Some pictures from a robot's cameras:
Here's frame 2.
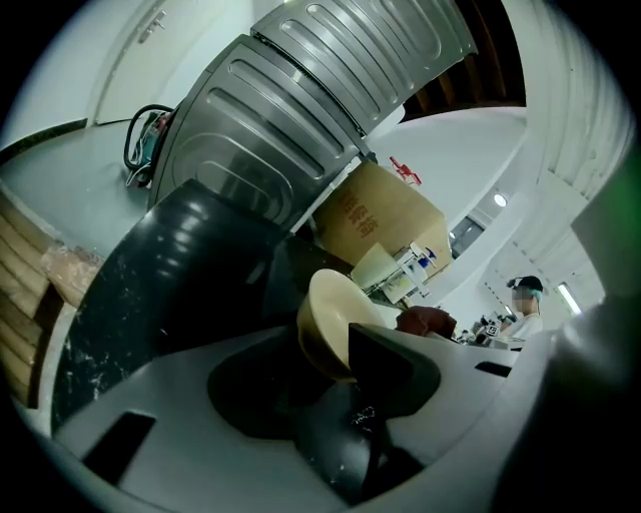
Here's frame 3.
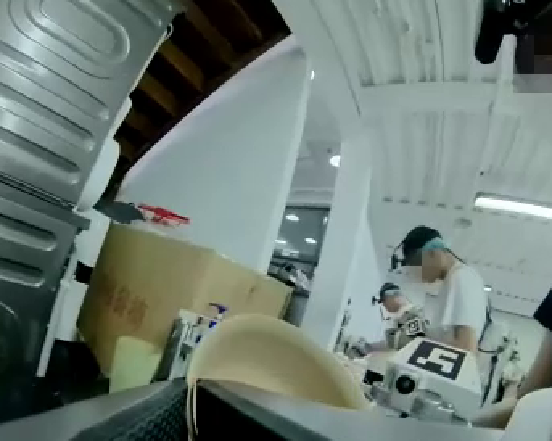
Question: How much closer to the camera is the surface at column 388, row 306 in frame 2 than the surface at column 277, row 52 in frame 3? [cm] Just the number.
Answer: 132.8

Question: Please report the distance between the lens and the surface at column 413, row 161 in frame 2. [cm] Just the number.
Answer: 119.4

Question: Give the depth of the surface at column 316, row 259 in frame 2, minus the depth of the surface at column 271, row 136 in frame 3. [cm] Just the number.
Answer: -119.4

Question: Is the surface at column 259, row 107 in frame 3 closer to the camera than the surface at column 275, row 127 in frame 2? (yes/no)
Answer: no

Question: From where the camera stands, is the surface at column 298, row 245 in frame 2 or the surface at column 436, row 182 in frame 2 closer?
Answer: surface at column 298, row 245 in frame 2

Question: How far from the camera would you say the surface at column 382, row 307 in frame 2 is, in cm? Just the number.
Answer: 40.5

